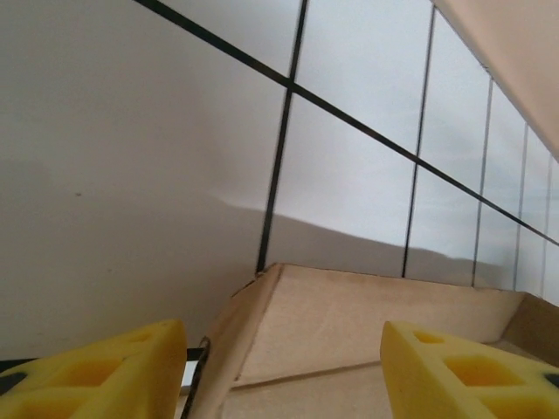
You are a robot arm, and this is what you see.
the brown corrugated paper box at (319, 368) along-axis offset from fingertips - 26 millimetres.
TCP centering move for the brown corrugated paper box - 15 millimetres right and 44 millimetres down.
